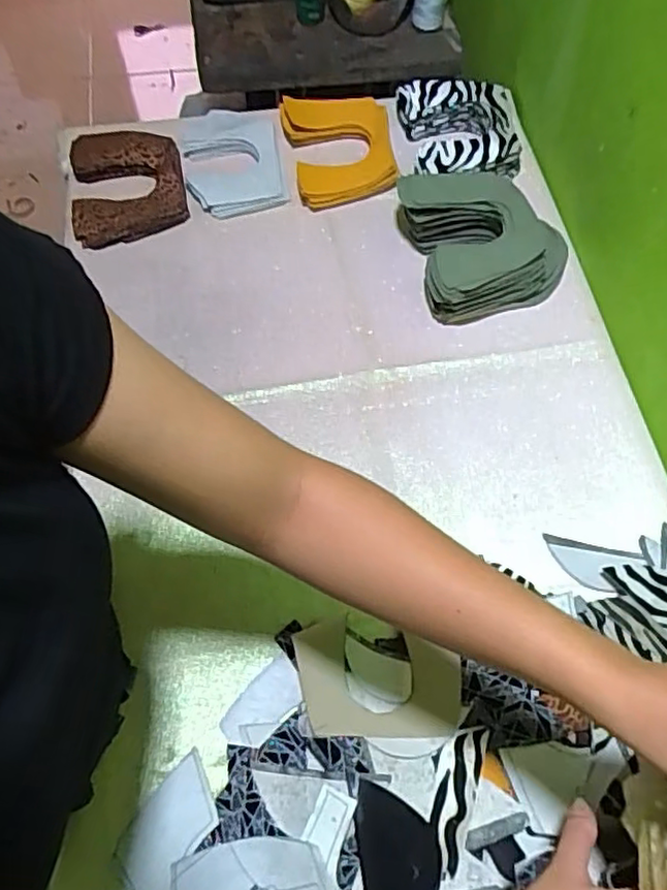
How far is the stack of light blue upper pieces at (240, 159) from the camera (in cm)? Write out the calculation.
Edges: (213, 111), (233, 217)
True size ≈ 13.6 cm
Size in pixels = √((233 − 213)² + (217 − 111)²) = 108 px
Focal length ≈ 640 px
Distance from the camera = focal length × true size ÷ size in pixels = 640 × 13.6 ÷ 108 = 80.6 cm
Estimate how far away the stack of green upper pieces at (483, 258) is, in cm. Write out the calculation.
Edges: (404, 237), (564, 239)
True size ≈ 18.3 cm
Size in pixels = √((564 − 404)² + (239 − 237)²) = 160 px
Distance from the camera = focal length × true size ÷ size in pixels = 640 × 18.3 ÷ 160 = 73.2 cm
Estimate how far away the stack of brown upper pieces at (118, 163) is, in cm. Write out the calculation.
Edges: (70, 209), (189, 209)
True size ≈ 14.5 cm
Size in pixels = 189 − 70 = 119 px
Distance from the camera = focal length × true size ÷ size in pixels = 640 × 14.5 ÷ 119 = 78.0 cm
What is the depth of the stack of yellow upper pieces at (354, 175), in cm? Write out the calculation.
Edges: (284, 134), (390, 134)
True size ≈ 13.5 cm
Size in pixels = 390 − 284 = 106 px
Distance from the camera = focal length × true size ÷ size in pixels = 640 × 13.5 ÷ 106 = 81.5 cm
